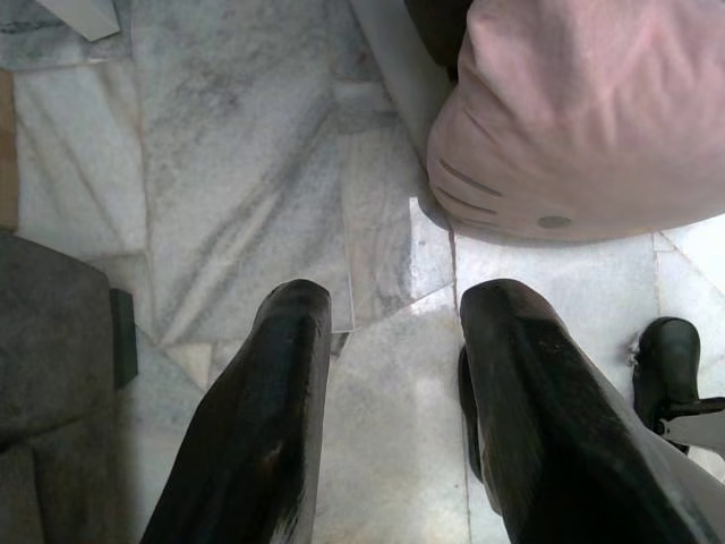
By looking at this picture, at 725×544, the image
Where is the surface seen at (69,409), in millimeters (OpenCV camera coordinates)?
(-310, 147, 474)

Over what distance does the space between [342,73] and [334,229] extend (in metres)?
0.220

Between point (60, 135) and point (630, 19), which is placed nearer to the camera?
point (630, 19)

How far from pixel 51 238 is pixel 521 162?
2.150 feet

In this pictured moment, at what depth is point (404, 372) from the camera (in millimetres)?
613

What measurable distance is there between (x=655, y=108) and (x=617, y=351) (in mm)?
371

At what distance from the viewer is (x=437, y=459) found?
606 millimetres

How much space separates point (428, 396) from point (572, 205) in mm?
310

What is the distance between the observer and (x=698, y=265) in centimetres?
59.2

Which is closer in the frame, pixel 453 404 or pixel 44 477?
pixel 44 477

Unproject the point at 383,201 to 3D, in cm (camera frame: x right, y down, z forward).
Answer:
(2.3, -9.3, 62.6)

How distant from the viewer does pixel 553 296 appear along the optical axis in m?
0.603

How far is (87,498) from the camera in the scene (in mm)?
486

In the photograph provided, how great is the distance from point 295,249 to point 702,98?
1.534ft

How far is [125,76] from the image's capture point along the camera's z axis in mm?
664

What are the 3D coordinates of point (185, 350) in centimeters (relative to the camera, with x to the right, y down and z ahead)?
(-25.4, 11.4, 63.7)

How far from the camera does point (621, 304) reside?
0.596 meters

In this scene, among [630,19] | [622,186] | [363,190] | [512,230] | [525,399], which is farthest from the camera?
[363,190]

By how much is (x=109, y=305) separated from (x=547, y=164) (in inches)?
20.38

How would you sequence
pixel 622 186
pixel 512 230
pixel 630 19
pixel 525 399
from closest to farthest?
pixel 525 399 < pixel 630 19 < pixel 622 186 < pixel 512 230

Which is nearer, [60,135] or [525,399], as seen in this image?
[525,399]

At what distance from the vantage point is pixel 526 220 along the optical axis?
0.491m

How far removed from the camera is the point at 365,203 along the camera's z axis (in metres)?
0.628
